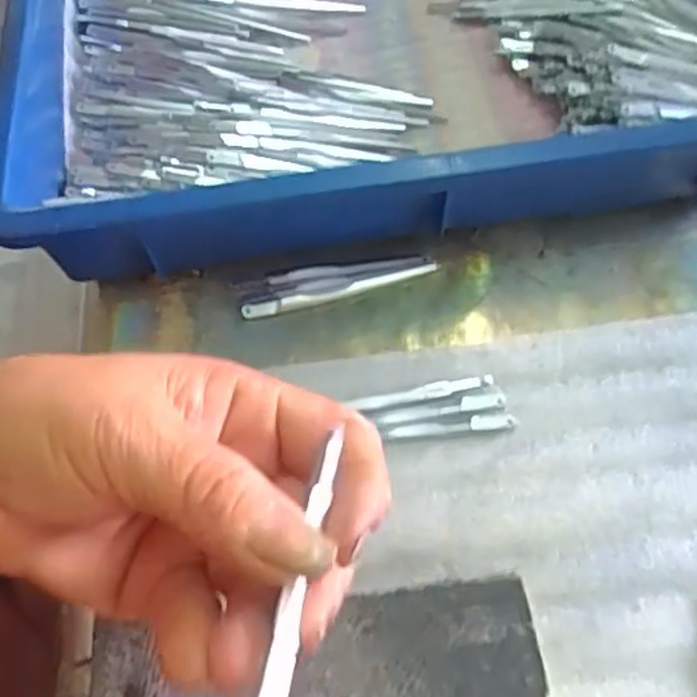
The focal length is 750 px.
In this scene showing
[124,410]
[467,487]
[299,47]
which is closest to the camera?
[124,410]

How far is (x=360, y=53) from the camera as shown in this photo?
46.3cm

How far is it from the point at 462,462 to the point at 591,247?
14.0cm

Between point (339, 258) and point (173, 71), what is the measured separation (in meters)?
0.164

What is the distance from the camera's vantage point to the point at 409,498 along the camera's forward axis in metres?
0.344

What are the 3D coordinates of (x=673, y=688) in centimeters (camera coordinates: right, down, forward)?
(12.5, 12.9, 31.1)

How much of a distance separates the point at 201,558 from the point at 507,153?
219 millimetres

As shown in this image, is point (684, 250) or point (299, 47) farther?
point (299, 47)

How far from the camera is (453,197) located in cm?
35.2

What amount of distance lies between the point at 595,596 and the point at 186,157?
0.290 meters

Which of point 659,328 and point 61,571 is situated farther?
point 659,328

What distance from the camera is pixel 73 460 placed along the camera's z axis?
185 millimetres

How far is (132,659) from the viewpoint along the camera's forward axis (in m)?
0.272

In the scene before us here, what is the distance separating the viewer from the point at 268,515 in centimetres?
18.1

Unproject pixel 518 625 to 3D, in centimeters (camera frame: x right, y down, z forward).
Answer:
(5.7, 9.3, 26.9)

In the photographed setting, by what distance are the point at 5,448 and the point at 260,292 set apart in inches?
8.39

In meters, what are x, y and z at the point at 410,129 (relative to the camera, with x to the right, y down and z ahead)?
(0.037, -0.129, 0.430)

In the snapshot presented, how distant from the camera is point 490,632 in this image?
0.883ft

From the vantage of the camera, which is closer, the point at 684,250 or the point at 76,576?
the point at 76,576

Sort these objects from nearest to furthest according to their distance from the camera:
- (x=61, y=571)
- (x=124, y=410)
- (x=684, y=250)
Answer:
(x=124, y=410) < (x=61, y=571) < (x=684, y=250)

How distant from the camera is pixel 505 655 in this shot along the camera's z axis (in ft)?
0.874

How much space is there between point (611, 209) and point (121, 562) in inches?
11.84

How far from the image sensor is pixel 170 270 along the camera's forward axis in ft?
1.274
